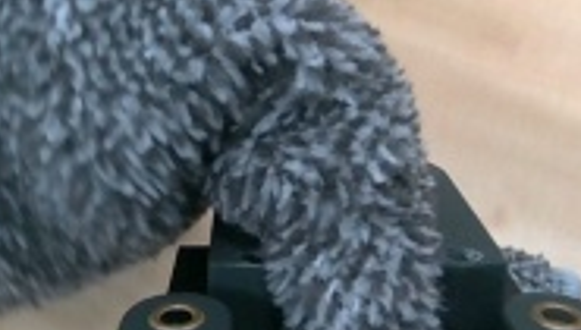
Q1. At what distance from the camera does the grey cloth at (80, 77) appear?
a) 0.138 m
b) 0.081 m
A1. b

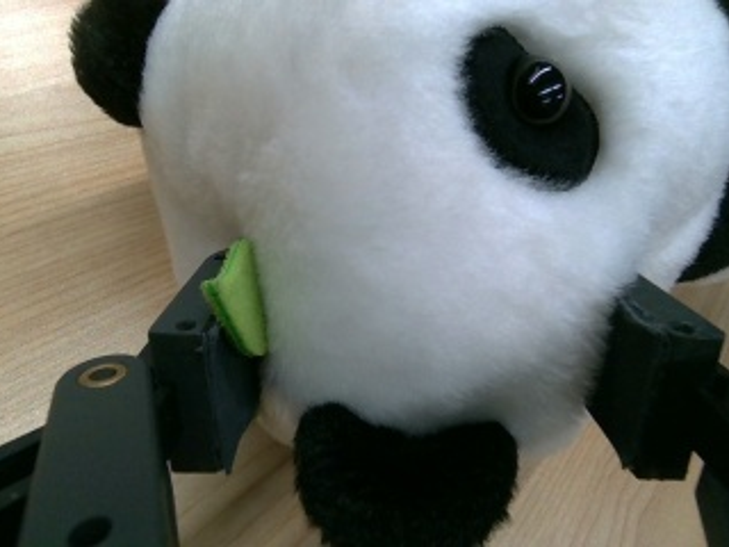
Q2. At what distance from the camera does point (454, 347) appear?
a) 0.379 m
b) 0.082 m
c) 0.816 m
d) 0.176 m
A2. b

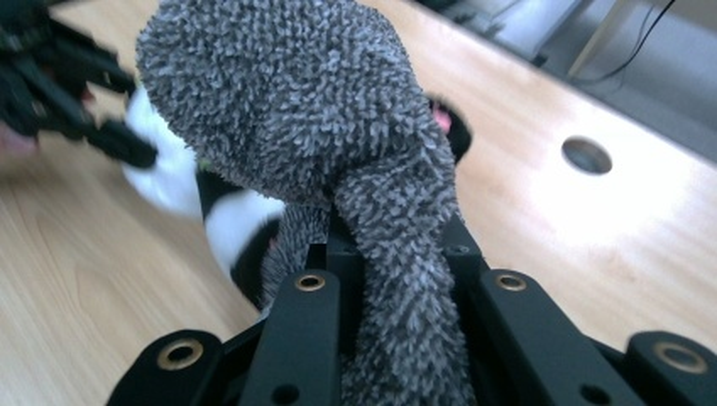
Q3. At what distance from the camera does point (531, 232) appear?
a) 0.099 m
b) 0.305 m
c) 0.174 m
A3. b

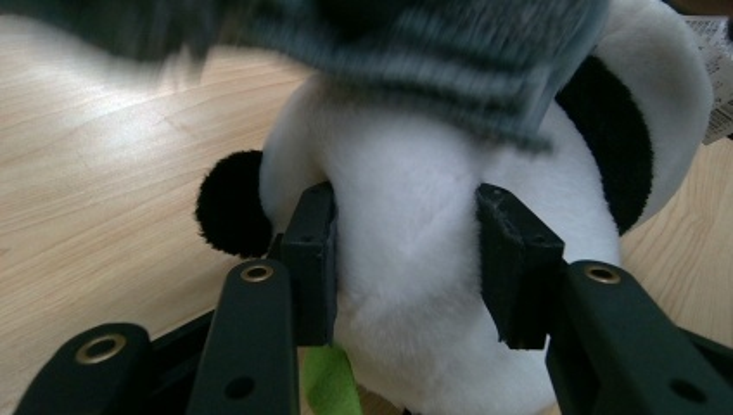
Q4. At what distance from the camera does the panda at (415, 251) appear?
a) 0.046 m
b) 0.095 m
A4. b

